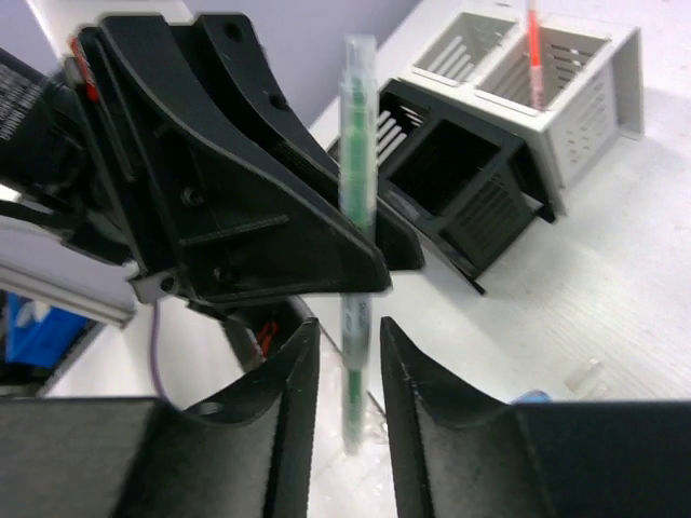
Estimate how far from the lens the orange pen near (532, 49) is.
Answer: 0.371 meters
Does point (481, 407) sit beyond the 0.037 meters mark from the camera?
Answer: Yes
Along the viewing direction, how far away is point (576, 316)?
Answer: 0.376 meters
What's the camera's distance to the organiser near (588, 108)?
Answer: 0.346 meters
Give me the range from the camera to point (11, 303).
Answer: 1.080 meters
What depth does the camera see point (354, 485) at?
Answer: 0.416 meters
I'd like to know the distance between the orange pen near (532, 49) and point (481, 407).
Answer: 0.393 meters
